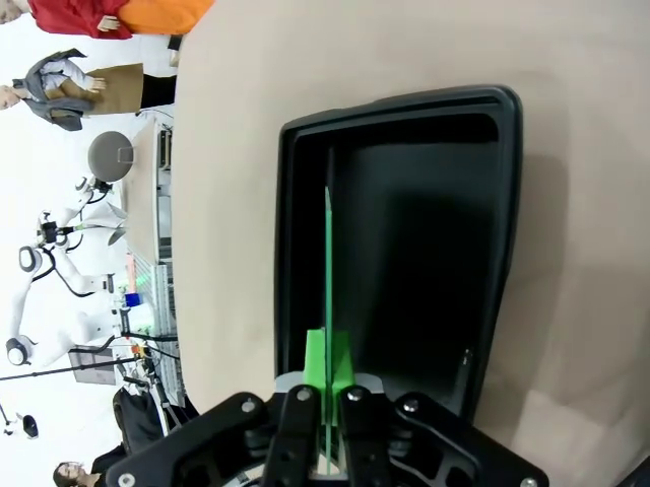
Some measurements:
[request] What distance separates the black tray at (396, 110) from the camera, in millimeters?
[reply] The depth is 138 millimeters.
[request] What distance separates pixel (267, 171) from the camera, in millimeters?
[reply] The depth is 280 millimeters.
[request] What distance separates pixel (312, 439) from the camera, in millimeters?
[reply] The depth is 95 millimeters.
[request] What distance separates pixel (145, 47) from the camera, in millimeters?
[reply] The depth is 2561 millimeters.
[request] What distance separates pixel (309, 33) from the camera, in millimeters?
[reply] The depth is 222 millimeters.
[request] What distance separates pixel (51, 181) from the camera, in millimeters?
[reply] The depth is 2208 millimeters.
